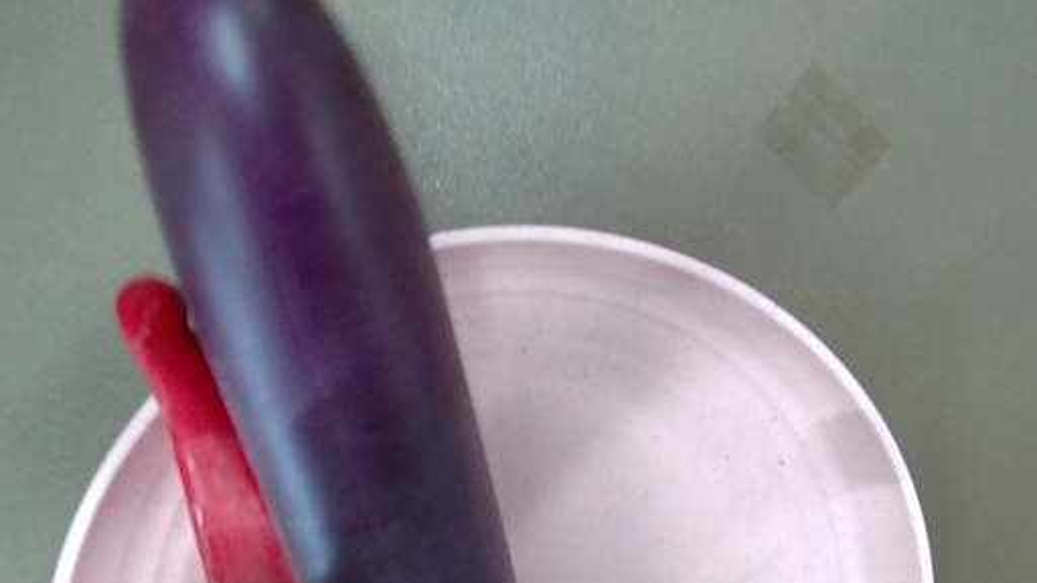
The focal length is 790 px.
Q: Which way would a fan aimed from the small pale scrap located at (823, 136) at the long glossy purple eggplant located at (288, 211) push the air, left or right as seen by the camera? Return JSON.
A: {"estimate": "left"}
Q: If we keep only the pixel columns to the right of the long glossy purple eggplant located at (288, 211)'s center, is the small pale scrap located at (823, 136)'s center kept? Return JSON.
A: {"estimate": "yes"}
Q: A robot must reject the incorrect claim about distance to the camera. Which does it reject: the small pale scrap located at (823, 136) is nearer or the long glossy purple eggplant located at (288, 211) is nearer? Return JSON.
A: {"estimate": "the small pale scrap is nearer"}
